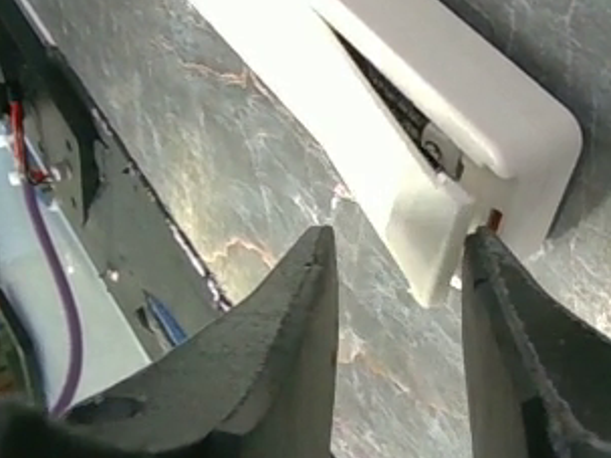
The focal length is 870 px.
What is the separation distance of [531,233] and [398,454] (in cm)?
12.3

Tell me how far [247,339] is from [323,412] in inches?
1.11

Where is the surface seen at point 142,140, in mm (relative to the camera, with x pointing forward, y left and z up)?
(348, 62, 35)

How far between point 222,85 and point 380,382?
9.9 centimetres

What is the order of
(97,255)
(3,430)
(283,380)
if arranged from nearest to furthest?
(3,430) < (283,380) < (97,255)

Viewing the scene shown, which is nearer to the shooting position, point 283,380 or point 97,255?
point 283,380

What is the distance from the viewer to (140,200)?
0.38 meters

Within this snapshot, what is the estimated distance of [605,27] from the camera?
0.428ft

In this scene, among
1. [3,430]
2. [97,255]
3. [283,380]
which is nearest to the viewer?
[3,430]

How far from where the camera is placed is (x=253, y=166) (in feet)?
0.88

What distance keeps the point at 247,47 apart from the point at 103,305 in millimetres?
332

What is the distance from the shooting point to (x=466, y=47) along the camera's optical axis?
0.490 feet

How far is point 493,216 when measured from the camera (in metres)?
0.14

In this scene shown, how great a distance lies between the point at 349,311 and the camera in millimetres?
248

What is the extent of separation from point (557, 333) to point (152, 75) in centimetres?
24.1

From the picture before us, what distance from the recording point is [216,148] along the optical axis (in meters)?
0.29

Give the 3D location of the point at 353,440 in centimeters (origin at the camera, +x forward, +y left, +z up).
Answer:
(27.8, -1.6, -6.5)

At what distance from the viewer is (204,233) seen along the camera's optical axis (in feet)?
1.07

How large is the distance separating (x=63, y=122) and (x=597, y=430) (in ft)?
1.19

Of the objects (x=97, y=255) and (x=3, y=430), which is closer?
(x=3, y=430)

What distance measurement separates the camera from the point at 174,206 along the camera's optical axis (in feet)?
1.12

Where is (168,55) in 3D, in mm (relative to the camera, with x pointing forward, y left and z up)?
(291, 44, 58)

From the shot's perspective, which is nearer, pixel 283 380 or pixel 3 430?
pixel 3 430
